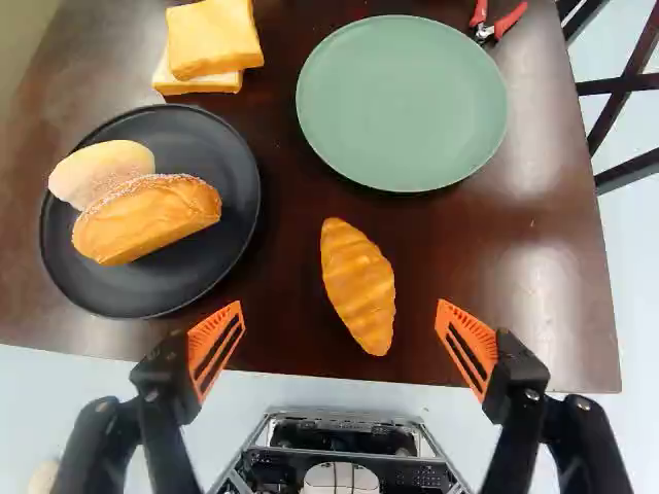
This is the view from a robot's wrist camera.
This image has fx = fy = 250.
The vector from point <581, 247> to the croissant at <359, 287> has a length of 26.5cm.
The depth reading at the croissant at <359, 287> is 22.3cm.
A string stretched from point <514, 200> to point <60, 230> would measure 53.1cm.
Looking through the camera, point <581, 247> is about 27.3cm away.
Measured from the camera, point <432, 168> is 28.9cm away.
